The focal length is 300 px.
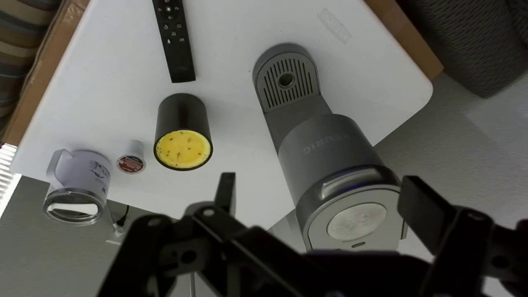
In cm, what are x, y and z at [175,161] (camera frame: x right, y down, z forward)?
(-14.3, 1.8, 48.3)

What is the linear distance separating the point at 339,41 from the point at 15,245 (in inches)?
39.16

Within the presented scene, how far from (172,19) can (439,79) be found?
769 millimetres

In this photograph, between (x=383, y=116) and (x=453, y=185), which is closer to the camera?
(x=383, y=116)

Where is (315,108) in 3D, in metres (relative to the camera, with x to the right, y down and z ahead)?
(0.086, -0.069, 0.508)

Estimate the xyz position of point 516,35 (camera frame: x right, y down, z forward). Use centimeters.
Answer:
(51.5, -23.4, 61.9)

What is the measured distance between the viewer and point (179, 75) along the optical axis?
47.6cm

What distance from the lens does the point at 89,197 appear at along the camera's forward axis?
501mm

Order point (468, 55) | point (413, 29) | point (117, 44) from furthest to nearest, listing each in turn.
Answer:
point (468, 55) > point (413, 29) > point (117, 44)

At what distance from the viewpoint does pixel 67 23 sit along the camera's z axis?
0.43 m

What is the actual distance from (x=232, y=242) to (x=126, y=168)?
515mm

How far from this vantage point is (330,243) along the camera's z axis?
1.060 feet

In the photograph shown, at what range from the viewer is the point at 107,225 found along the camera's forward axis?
1.06 metres

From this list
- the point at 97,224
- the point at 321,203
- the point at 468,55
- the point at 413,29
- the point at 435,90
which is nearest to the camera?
the point at 321,203

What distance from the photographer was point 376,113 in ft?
2.09

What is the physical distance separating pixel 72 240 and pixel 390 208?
39.66 inches

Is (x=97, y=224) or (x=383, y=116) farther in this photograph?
(x=97, y=224)

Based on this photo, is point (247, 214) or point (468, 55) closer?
point (468, 55)

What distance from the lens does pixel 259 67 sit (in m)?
0.50

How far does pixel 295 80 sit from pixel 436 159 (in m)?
0.50

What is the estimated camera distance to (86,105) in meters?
0.50

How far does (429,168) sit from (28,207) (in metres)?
1.16

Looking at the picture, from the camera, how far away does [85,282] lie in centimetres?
91.9
